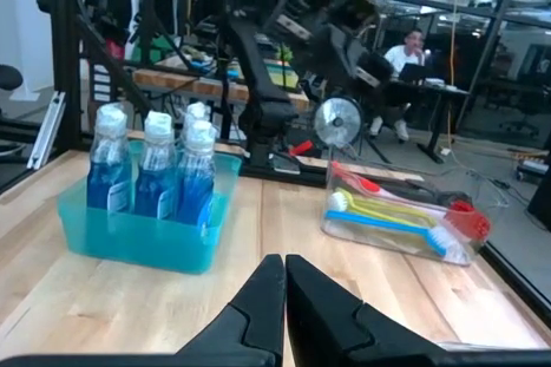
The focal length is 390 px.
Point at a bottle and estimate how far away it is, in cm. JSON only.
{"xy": [156, 178], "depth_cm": 40.5}
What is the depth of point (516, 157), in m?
4.570
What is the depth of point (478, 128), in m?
4.392
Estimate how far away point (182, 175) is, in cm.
41.4
